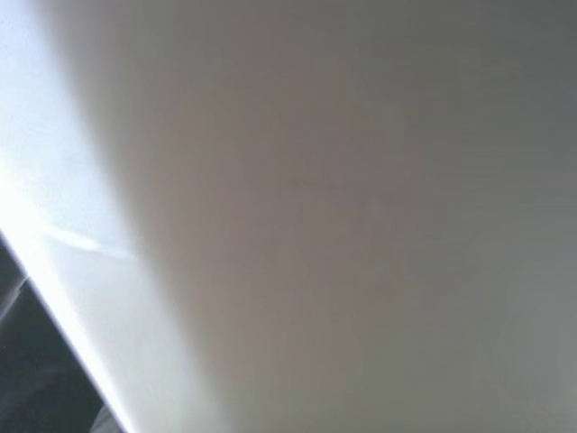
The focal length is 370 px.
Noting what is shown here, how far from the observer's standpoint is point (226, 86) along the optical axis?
93 millimetres

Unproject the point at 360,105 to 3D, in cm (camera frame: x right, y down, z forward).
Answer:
(1.7, -2.7, 9.0)

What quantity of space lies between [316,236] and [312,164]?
0.02 meters

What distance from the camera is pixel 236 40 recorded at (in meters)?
0.09

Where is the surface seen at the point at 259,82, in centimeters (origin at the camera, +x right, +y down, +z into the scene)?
(-0.8, -3.3, 9.1)

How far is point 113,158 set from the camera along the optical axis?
0.11 metres

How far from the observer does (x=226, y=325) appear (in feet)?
0.36

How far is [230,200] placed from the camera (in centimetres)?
10.0

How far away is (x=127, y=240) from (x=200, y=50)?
0.06 metres

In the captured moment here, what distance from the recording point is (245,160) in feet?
0.31

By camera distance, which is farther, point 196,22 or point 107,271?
point 107,271

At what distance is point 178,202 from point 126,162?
21 millimetres

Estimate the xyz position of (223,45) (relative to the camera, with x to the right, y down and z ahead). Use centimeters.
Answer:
(-1.7, -4.2, 9.0)

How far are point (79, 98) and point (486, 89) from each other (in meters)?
0.11

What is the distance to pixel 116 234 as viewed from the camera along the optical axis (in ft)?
0.37

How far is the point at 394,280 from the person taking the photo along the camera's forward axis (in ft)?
0.33

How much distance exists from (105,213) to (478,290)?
0.373 feet

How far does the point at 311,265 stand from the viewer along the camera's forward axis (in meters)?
0.10
